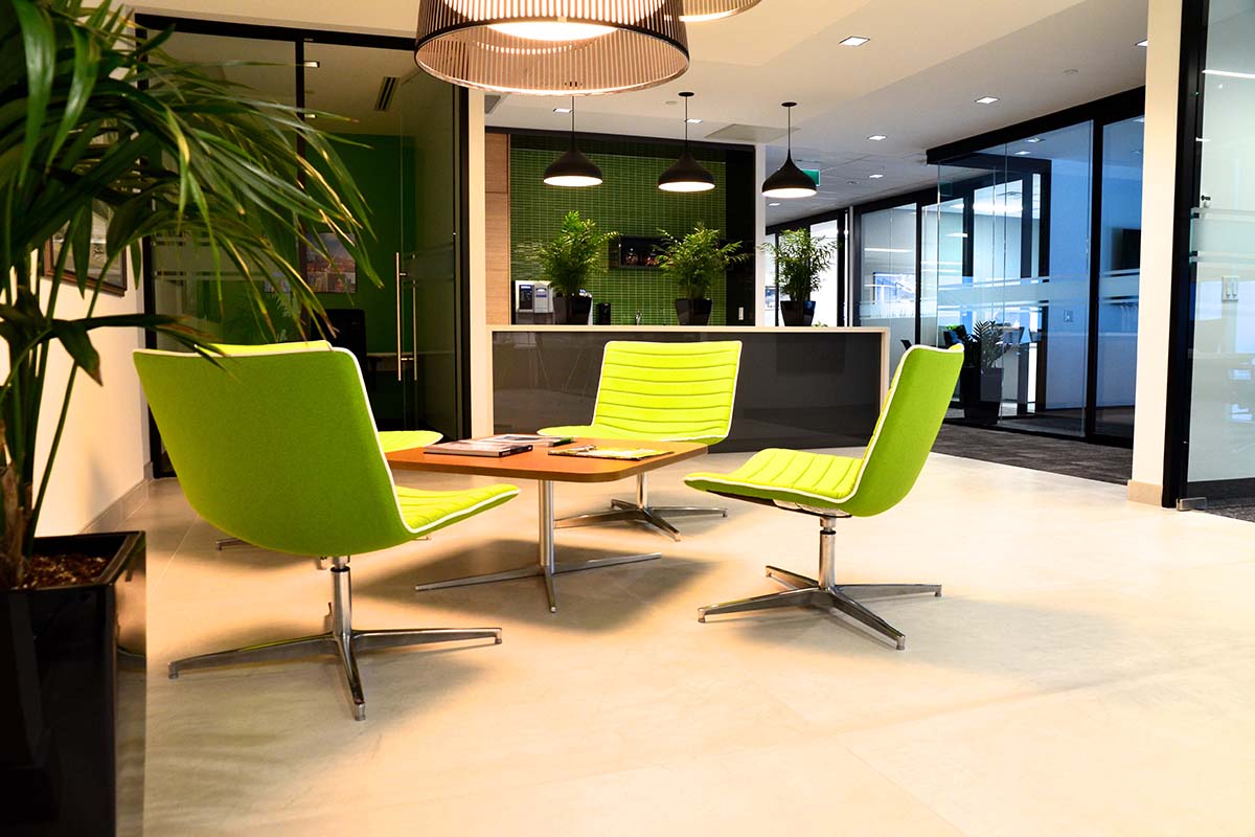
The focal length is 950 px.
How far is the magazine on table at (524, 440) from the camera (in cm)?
370.0
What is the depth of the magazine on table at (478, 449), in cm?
327.1
